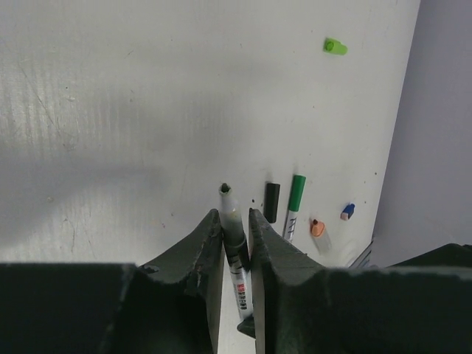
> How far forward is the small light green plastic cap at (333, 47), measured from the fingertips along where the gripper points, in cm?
22.8 cm
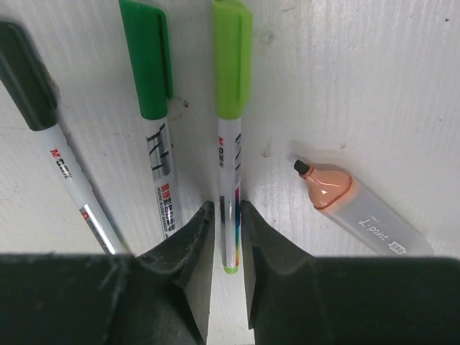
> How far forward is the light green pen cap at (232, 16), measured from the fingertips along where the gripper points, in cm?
1.8 cm
